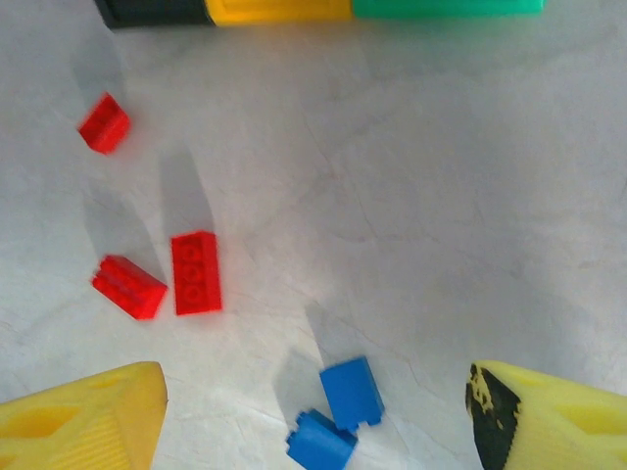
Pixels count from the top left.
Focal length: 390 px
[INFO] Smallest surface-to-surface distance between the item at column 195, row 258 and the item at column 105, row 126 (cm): 12.6
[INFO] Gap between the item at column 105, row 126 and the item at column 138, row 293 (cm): 10.0
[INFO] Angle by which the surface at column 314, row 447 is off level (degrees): 0
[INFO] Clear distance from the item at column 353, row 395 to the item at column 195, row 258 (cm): 9.3
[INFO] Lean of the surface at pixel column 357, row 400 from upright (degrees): 89
